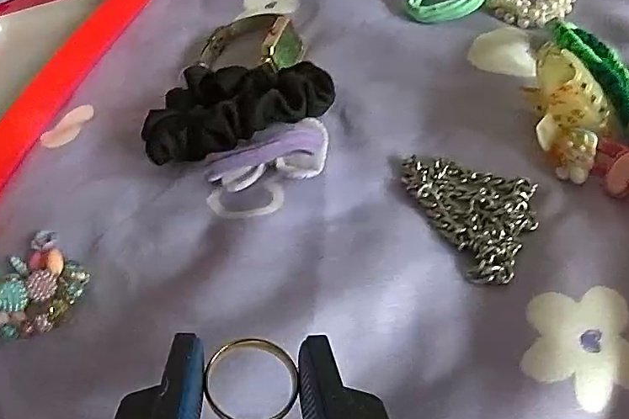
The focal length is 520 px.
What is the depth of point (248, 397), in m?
0.141
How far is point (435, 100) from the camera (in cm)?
21.6
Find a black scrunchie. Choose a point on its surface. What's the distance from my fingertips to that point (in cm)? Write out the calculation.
Where the fingertips would meet: at (250, 358), depth ≈ 12.9 cm
Black scrunchie: at (218, 110), depth ≈ 21.5 cm
Ahead = object depth - fingertip depth = 21.5 - 12.9 = 8.6 cm
Right of the fingertips ≈ -1.3 cm
Down from the fingertips ≈ -8.0 cm
Distance = √(ahead² + right² + down²) = √(8.6² + (-1.3)² + (-8.0)²) = 11.8 cm
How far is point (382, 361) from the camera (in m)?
0.146
